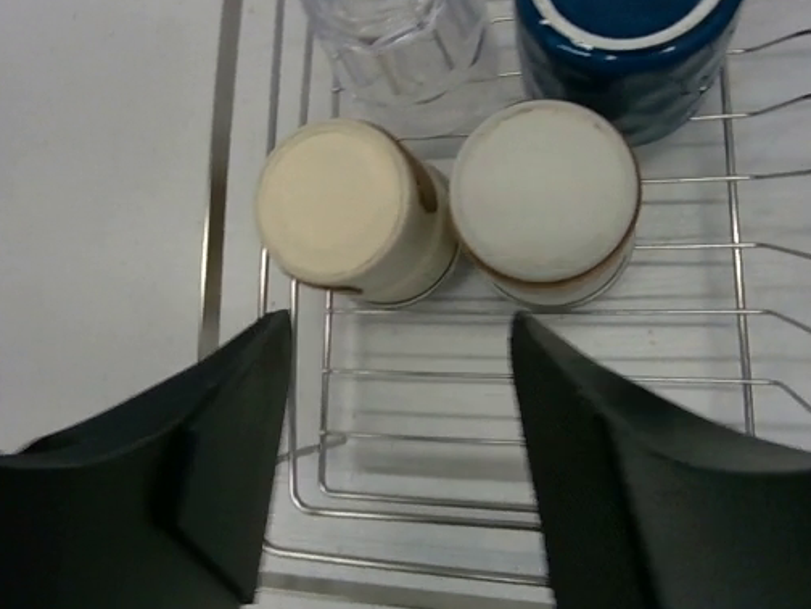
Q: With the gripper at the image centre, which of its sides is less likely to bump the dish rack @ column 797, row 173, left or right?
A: left
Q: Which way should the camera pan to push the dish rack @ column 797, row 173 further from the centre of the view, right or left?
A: left
